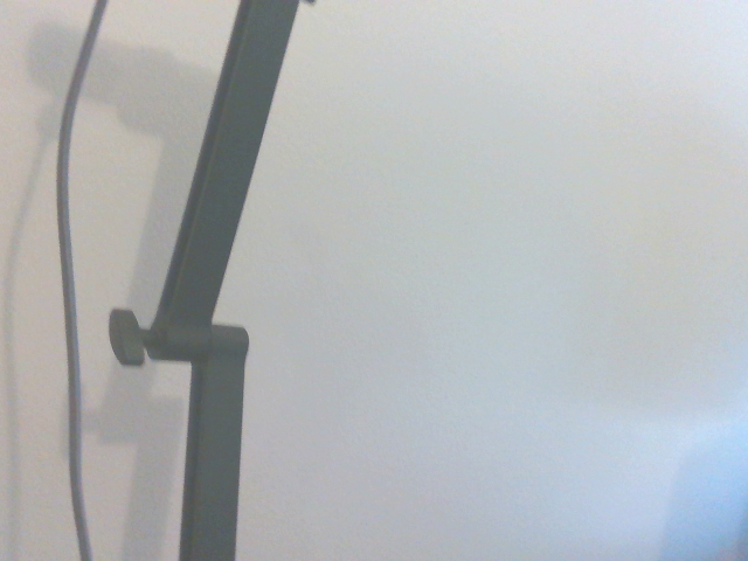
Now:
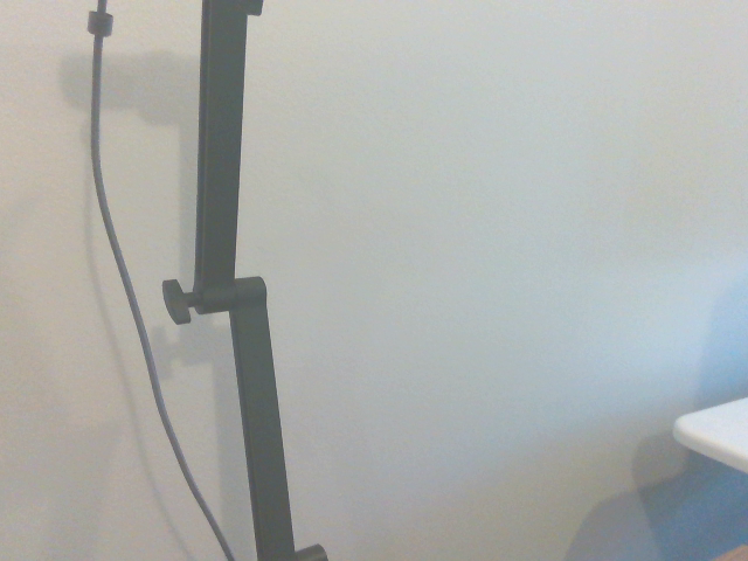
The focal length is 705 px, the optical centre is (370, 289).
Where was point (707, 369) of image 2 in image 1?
[668, 539]
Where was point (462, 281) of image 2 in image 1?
[443, 392]
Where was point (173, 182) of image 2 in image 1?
[140, 205]
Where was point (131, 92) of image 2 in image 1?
[114, 85]
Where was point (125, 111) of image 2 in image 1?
[101, 105]
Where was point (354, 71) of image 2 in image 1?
[366, 130]
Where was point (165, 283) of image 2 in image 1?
[115, 312]
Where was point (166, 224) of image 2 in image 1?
[120, 255]
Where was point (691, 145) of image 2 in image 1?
[670, 290]
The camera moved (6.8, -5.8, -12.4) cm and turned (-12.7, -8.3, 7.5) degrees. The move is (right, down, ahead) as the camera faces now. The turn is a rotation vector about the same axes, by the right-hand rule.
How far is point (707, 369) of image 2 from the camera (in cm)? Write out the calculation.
Match in image 1: (668, 539)
Lens distortion: small
Corrected for the turn = (668, 539) rotated by (12.7, 8.3, -7.5) degrees = (801, 338)
Disparity in x = 801 - 707 = 94 px
Pixels from centre = 801 - 370 = 431 px
Depth = (focal length * move right - pixels from centre * move ahead) / disparity = (705 * 6.8 - 431 * (-12.4)) / 94 = (4794 - (-5344.4)) / 94 = 10138.4 / 94 = 107.9 cm
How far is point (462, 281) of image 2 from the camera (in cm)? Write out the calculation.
Match in image 1: (443, 392)
Lens distortion: small
Corrected for the turn = (443, 392) rotated by (12.7, 8.3, -7.5) degrees = (551, 218)
Disparity in x = 551 - 462 = 89 px
Pixels from centre = 551 - 370 = 181 px
Depth = (focal length * move right - pixels from centre * move ahead) / disparity = (705 * 6.8 - 181 * (-12.4)) / 89 = (4794 - (-2244.4)) / 89 = 7038.4 / 89 = 79.1 cm
